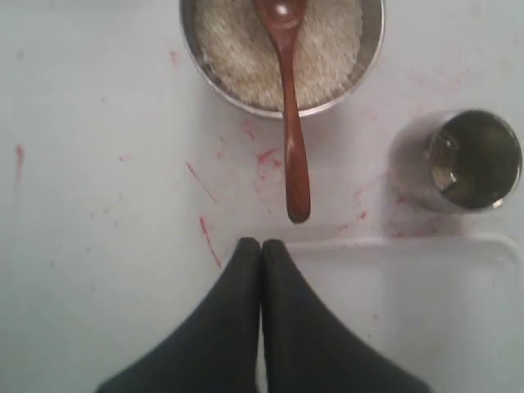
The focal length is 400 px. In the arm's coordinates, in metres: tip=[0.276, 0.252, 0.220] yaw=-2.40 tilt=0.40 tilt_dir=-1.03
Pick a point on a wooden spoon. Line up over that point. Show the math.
Wooden spoon: pixel (281, 15)
Spot straight below the gripper: (233, 225)
Gap right in the image ≈ 0.029 m
Gap up in the image ≈ 0.154 m
Image right, in the arm's axes = (cos(yaw), sin(yaw)) = (cos(-2.40), sin(-2.40)) = (-0.737, -0.675)
Image up, in the arm's axes = (-sin(yaw), cos(yaw)) = (0.675, -0.737)
Move = gap right × image right + gap up × image up = 0.029 × (-0.737, -0.675) + 0.154 × (0.675, -0.737) = (0.083, -0.133) m
Target = tip + move = (0.276, 0.252) + (0.083, -0.133) = (0.359, 0.119) m
Length of the move = √(0.083² + (-0.133)²) = 0.157 m
Lined up already (within 0.02 m)? 0.157 ≥ 0.02, so no
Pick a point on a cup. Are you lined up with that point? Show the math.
Cup: pixel (455, 160)
Spot straight below the gripper: (233, 225)
Gap right in the image ≈ 0.184 m
Gap up in the image ≈ 0.059 m
Image right, in the arm's axes = (cos(yaw), sin(yaw)) = (cos(-2.40), sin(-2.40)) = (-0.737, -0.675)
Image up, in the arm's axes = (-sin(yaw), cos(yaw)) = (0.675, -0.737)
Move = gap right × image right + gap up × image up = 0.184 × (-0.737, -0.675) + 0.059 × (0.675, -0.737) = (-0.096, -0.168) m
Target = tip + move = (0.276, 0.252) + (-0.096, -0.168) = (0.180, 0.084) m
Length of the move = √((-0.096)² + (-0.168)²) = 0.193 m
Lined up (within 0.02 m)? 0.193 ≥ 0.02, so no
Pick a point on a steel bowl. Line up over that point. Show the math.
Steel bowl: pixel (370, 16)
Spot straight below the gripper: (233, 225)
Gap right in the image ≈ 0.090 m
Gap up in the image ≈ 0.153 m
Image right, in the arm's axes = (cos(yaw), sin(yaw)) = (cos(-2.40), sin(-2.40)) = (-0.737, -0.675)
Image up, in the arm's axes = (-sin(yaw), cos(yaw)) = (0.675, -0.737)
Move = gap right × image right + gap up × image up = 0.090 × (-0.737, -0.675) + 0.153 × (0.675, -0.737) = (0.037, -0.174) m
Target = tip + move = (0.276, 0.252) + (0.037, -0.174) = (0.313, 0.078) m
Length of the move = √(0.037² + (-0.174)²) = 0.178 m
Lined up already (within 0.02 m)? 0.178 ≥ 0.02, so no
